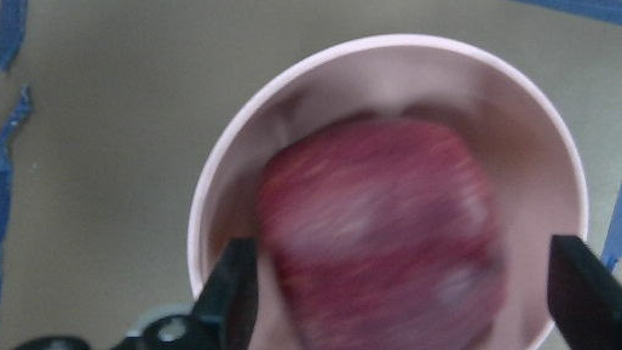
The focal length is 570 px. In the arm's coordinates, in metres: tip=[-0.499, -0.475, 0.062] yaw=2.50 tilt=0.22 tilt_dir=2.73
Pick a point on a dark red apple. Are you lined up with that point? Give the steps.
Dark red apple: pixel (381, 229)
Where the gripper would land: (401, 261)
Error right in the image ≈ -0.005 m
Error up in the image ≈ 0.009 m
Image right, in the arm's axes = (cos(yaw), sin(yaw)) = (cos(2.50), sin(2.50)) = (-0.801, 0.598)
Image up, in the arm's axes = (-sin(yaw), cos(yaw)) = (-0.598, -0.801)
Move = error right × image right + error up × image up = -0.005 × (-0.801, 0.598) + 0.009 × (-0.598, -0.801) = (-0.001, -0.010) m
New position = tip + move = (-0.499, -0.475) + (-0.001, -0.010) = (-0.500, -0.485) m
Distance to move = √((-0.001)² + (-0.010)²) = 0.010 m
Lined up (within 0.02 m)? 0.010 < 0.02, so yes
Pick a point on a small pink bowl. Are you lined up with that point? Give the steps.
Small pink bowl: pixel (425, 76)
Where the gripper would land: (401, 261)
Error right in the image ≈ 0.016 m
Error up in the image ≈ 0.048 m
Image right, in the arm's axes = (cos(yaw), sin(yaw)) = (cos(2.50), sin(2.50)) = (-0.801, 0.598)
Image up, in the arm's axes = (-sin(yaw), cos(yaw)) = (-0.598, -0.801)
Move = error right × image right + error up × image up = 0.016 × (-0.801, 0.598) + 0.048 × (-0.598, -0.801) = (-0.042, -0.029) m
New position = tip + move = (-0.499, -0.475) + (-0.042, -0.029) = (-0.541, -0.504) m
Distance to move = √((-0.042)² + (-0.029)²) = 0.051 m
Lined up (within 0.02 m)? 0.051 ≥ 0.02, so no
